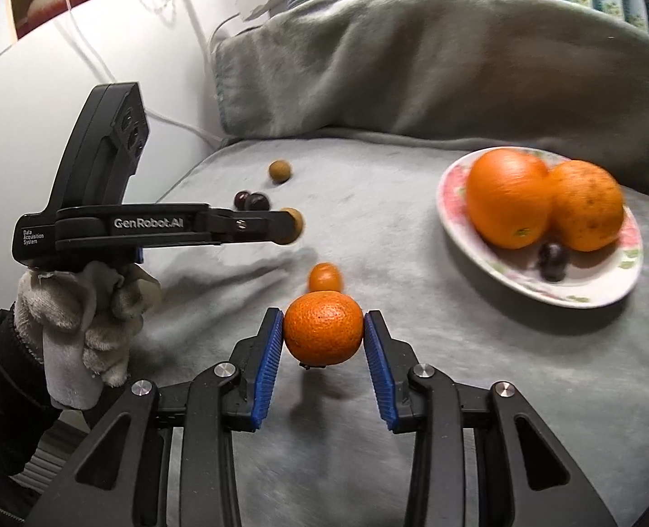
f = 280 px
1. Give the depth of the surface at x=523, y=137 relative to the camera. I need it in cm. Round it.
23 centimeters.
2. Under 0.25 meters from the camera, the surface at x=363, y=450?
Yep.
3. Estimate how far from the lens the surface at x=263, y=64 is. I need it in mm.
331 millimeters.
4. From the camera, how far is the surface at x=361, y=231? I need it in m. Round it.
0.23 meters.
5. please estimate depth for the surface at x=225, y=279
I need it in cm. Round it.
23 centimeters.
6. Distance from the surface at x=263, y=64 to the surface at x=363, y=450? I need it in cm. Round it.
46 centimeters.
